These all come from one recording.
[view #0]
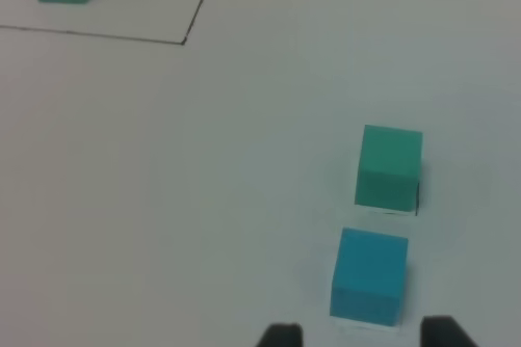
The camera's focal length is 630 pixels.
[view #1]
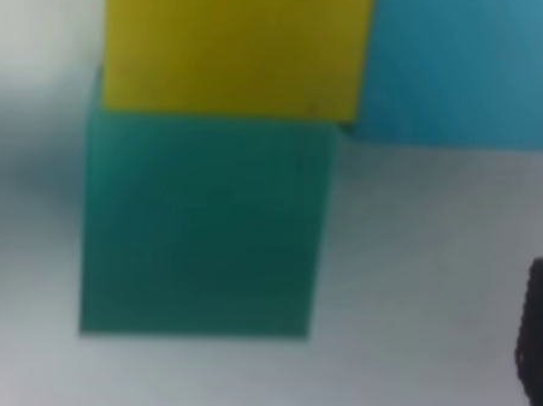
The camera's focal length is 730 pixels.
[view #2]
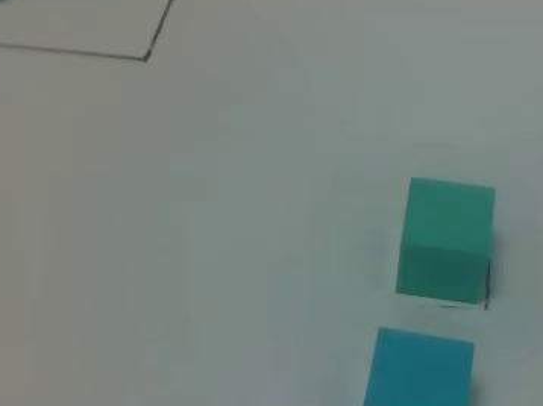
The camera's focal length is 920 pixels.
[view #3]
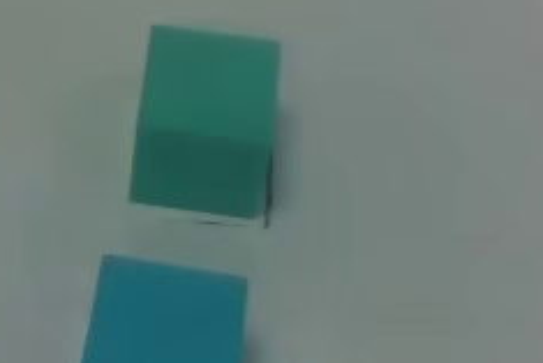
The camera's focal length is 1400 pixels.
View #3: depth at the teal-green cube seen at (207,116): 41.4 cm
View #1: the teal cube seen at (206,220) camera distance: 12.3 cm
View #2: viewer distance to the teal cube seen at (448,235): 41.5 cm
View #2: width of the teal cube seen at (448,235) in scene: 4.0 cm
